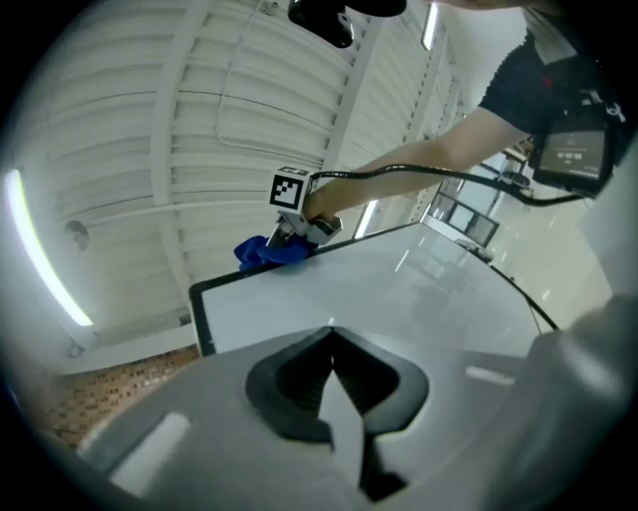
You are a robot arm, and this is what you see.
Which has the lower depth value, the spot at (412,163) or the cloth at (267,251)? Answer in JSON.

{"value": "spot at (412,163)"}

